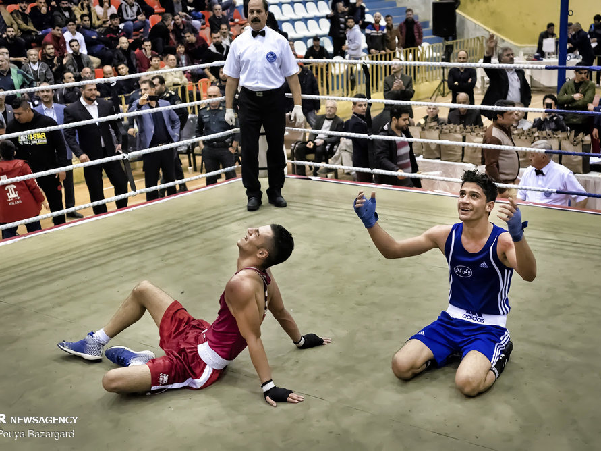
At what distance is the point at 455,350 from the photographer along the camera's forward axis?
3162mm

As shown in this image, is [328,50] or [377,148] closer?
[377,148]

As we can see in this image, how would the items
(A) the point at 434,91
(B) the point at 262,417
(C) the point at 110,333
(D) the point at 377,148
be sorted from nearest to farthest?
(B) the point at 262,417, (C) the point at 110,333, (D) the point at 377,148, (A) the point at 434,91

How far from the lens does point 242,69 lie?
5.44m

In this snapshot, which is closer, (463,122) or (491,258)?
(491,258)

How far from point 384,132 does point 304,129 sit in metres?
0.86

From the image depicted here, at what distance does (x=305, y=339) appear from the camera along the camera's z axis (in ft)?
11.1

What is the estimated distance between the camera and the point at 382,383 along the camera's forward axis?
303cm

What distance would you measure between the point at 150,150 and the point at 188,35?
22.5ft

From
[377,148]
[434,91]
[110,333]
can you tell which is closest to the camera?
[110,333]

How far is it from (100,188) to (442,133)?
3.60m

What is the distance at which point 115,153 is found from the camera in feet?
21.2

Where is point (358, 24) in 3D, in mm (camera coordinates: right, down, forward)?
(1207, -4177, 14874)

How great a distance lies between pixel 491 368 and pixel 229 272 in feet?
6.13

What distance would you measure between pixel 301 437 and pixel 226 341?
0.57 meters

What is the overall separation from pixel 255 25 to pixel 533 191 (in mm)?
2430

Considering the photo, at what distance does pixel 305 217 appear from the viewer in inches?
209

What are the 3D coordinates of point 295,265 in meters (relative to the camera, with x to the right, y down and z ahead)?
(-0.03, 0.25, 4.41)

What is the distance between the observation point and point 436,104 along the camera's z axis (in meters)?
5.45

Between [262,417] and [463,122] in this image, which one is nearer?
[262,417]

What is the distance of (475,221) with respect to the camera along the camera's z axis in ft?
10.3

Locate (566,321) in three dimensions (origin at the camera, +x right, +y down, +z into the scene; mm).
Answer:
(1305, 468, 3518)

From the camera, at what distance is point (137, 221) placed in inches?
213
